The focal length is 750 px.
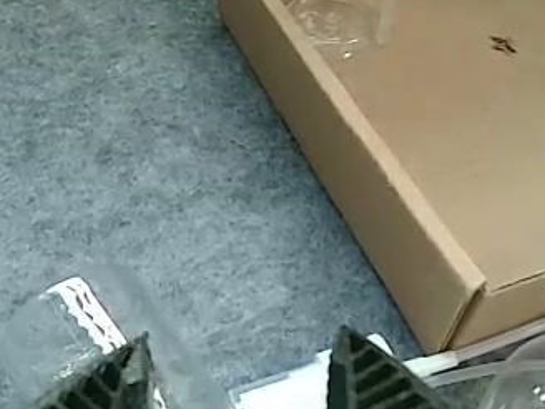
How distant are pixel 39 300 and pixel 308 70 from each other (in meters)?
0.102

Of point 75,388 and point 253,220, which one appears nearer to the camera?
point 75,388

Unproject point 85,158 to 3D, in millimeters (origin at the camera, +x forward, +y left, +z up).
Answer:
(244, 61, 15)

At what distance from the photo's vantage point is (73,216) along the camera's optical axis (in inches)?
9.07

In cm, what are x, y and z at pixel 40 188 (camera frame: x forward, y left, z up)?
(23.6, 7.4, 0.5)

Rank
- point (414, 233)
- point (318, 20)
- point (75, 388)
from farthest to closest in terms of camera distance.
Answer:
point (318, 20) > point (414, 233) > point (75, 388)

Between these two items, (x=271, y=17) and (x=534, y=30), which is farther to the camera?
(x=534, y=30)

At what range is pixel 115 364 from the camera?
0.123 meters

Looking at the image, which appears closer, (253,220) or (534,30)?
(253,220)

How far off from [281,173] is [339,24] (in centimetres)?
6.9

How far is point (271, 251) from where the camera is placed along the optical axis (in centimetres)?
22.6

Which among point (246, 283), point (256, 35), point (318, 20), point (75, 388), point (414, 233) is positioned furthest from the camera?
point (318, 20)

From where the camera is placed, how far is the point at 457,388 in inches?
8.00

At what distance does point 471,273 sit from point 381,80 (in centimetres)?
10.6

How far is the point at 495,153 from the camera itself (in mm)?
249

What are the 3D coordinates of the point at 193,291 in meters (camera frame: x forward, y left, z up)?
(0.217, 0.023, -0.026)

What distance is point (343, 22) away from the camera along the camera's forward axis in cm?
28.1

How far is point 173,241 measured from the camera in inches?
8.93

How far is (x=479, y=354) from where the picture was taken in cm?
20.1

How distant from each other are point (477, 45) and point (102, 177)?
138 mm

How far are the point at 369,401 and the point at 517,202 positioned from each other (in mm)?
144

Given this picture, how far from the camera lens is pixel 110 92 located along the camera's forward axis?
0.855 feet

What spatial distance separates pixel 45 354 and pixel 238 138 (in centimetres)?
9.5
